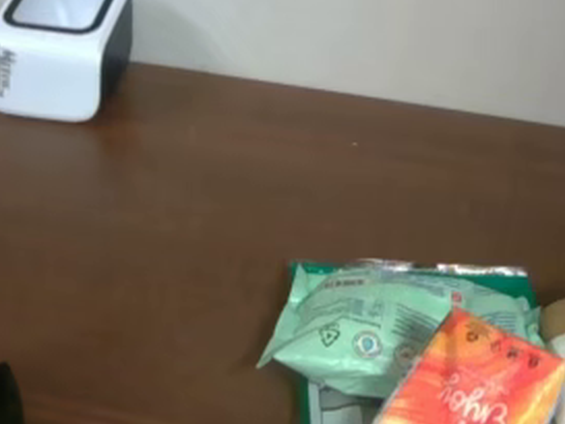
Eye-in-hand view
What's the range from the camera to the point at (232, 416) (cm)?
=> 30.9 centimeters
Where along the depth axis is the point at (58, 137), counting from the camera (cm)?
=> 50.8 centimeters
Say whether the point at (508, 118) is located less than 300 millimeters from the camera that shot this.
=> No
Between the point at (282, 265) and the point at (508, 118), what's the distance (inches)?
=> 12.5 inches
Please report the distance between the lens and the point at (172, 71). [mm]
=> 634 millimeters
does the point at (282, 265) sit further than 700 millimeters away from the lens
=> No
